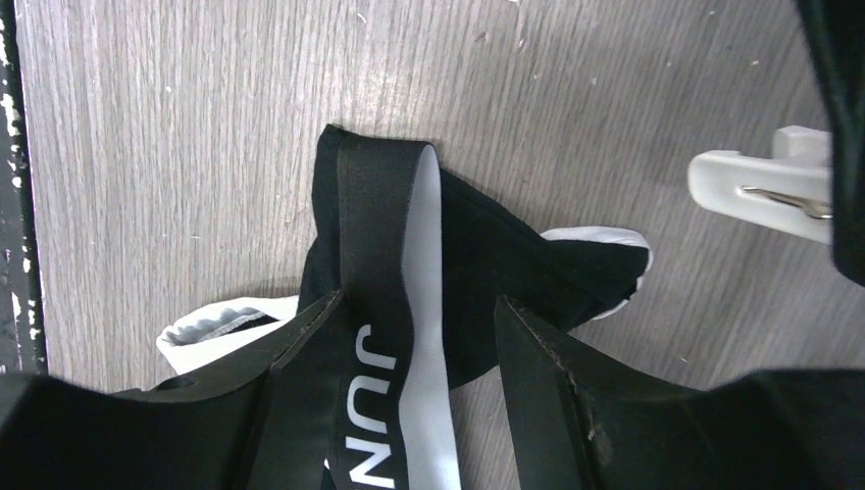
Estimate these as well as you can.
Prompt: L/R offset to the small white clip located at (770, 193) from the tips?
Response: Right: 94 millimeters.

